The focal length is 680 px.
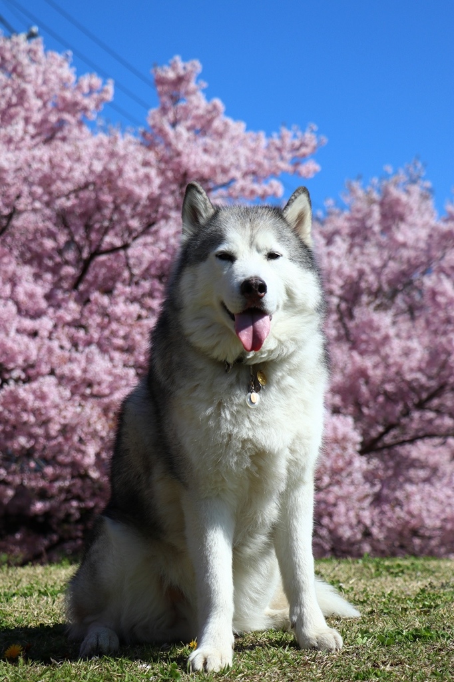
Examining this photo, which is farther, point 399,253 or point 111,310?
point 399,253

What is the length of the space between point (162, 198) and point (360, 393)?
13.6ft

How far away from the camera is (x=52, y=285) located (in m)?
8.35

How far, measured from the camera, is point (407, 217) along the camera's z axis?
12469mm

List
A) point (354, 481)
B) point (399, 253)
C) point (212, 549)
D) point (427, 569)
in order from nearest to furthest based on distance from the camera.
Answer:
1. point (212, 549)
2. point (427, 569)
3. point (354, 481)
4. point (399, 253)

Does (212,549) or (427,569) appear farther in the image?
(427,569)

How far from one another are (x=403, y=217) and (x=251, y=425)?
10.4 meters

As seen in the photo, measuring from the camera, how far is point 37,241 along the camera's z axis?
8.33 m

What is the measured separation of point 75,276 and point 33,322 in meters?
1.24

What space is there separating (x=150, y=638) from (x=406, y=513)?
282 inches

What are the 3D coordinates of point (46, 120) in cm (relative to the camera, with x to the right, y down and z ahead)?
(-240, -294, 906)

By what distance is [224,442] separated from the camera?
2.98 m

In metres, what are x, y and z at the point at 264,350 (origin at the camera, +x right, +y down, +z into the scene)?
(0.17, 0.04, 3.16)

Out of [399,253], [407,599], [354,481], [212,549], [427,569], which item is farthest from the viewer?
[399,253]

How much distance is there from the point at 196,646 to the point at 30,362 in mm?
4821

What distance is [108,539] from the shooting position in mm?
3426

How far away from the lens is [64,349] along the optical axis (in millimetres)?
7695

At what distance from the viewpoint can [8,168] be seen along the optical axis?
24.3 ft

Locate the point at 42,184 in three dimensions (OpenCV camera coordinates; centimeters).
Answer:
(-219, -186, 806)

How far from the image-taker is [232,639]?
293 cm

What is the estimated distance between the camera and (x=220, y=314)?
317 centimetres

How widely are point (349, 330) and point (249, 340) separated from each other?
25.7 ft

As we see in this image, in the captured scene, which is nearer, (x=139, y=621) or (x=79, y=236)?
(x=139, y=621)
